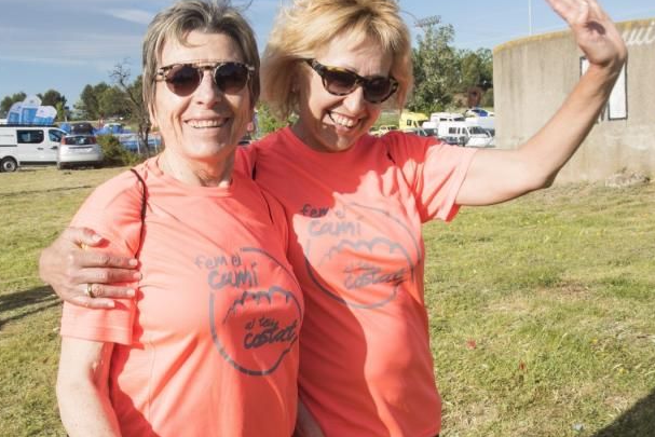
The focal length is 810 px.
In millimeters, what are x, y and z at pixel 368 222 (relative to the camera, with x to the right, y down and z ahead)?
(112, 12, 2216)

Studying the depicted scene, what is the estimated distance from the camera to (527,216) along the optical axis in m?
12.5

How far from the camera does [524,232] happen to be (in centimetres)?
1088

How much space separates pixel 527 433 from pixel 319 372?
8.87ft

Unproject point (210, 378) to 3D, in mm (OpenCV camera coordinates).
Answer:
(-251, 344, 1736)

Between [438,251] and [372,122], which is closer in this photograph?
[372,122]

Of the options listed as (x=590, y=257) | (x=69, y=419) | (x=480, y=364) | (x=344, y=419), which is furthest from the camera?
(x=590, y=257)

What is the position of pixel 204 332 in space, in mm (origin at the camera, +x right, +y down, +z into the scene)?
(-260, 242, 1711)

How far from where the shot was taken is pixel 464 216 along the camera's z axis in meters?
13.1

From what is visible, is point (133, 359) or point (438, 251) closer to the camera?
point (133, 359)

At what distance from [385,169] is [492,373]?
3320 millimetres

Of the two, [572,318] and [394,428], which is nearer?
[394,428]

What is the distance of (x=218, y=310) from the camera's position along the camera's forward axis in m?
1.73

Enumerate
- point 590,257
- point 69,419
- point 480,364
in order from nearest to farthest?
1. point 69,419
2. point 480,364
3. point 590,257

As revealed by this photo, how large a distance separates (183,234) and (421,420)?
0.93 m

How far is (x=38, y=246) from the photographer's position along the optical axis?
1238 cm

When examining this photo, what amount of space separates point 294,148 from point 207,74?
474mm

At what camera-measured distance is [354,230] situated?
2196mm

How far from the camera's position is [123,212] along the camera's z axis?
1.75 metres

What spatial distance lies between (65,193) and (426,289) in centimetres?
1600

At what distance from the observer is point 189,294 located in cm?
171

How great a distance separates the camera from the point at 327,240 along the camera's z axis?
2.17 meters

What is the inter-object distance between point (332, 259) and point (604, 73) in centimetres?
87
